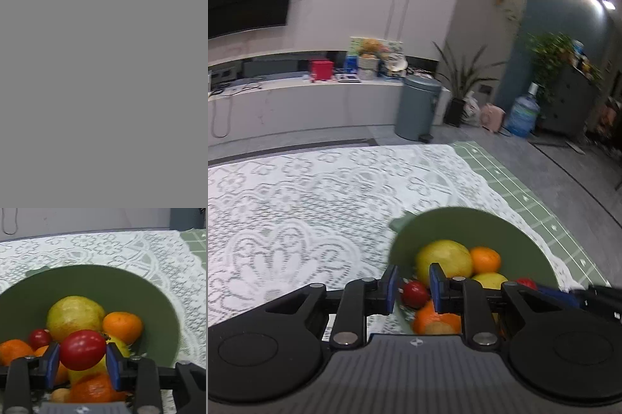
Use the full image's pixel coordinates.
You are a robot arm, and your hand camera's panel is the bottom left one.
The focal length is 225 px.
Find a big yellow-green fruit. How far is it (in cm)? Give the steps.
Pixel: (75, 316)
Opposite edges: (46, 324), (103, 309)
Span in pixels = sqrt((103 - 46)^2 + (324 - 309)^2) = 59 px
Physical span: about 6.9 cm
Distance from the camera = focal length * physical span / span in pixels = 225 * 6.9 / 59 = 26.3 cm
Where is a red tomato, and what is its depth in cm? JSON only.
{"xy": [82, 352], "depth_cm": 13.9}
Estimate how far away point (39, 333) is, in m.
0.265
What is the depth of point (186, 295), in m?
0.331
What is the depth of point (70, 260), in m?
0.453
